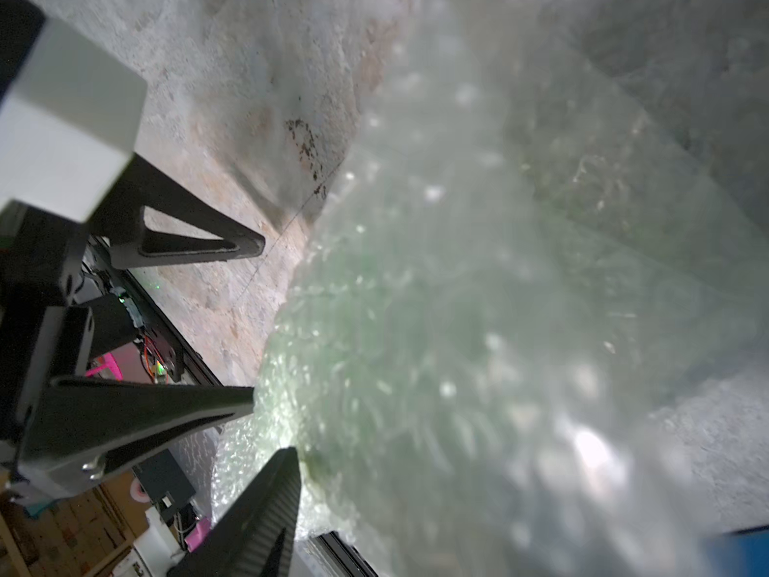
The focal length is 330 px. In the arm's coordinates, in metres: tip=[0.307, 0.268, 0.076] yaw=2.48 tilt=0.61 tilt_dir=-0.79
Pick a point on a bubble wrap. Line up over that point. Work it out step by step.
Bubble wrap: at (486, 463)
Spot straight below the gripper: (478, 345)
Error right in the picture ≈ 0.021 m
Error up in the picture ≈ -0.008 m
Picture right, in the arm's axes = (cos(yaw), sin(yaw)) = (cos(2.48), sin(2.48)) = (-0.789, 0.614)
Picture up, in the arm's axes = (-sin(yaw), cos(yaw)) = (-0.614, -0.789)
Move = error right · picture right + error up · picture up = 0.021 · (-0.789, 0.614) + (-0.008) · (-0.614, -0.789) = (-0.012, 0.019) m
Goal = tip + move = (0.307, 0.268) + (-0.012, 0.019) = (0.295, 0.287) m
Distance to move = √((-0.012)² + 0.019²) = 0.022 m
Already lined up (within 0.02 m)? 0.022 ≥ 0.02, so no
